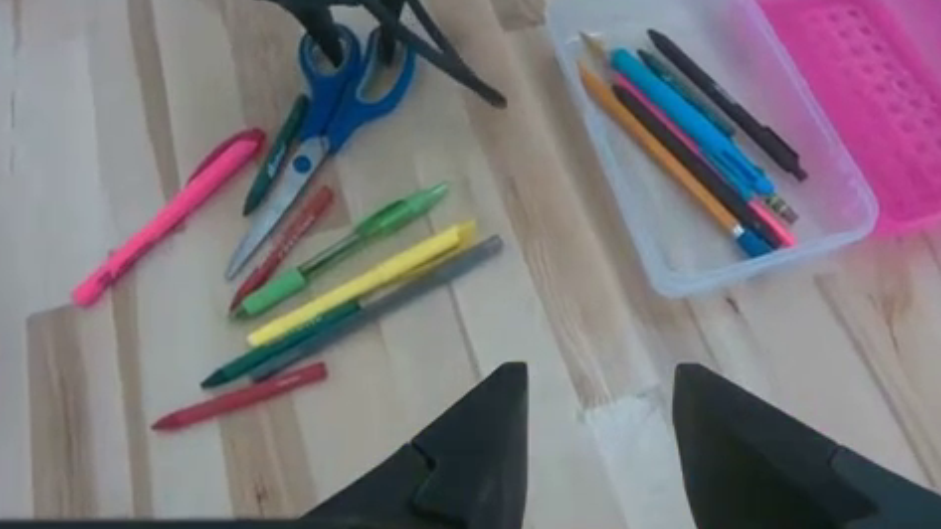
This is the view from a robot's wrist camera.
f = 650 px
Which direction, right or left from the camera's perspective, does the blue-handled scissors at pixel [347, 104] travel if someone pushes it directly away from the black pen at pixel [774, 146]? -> Left
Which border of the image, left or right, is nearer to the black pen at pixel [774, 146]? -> Right
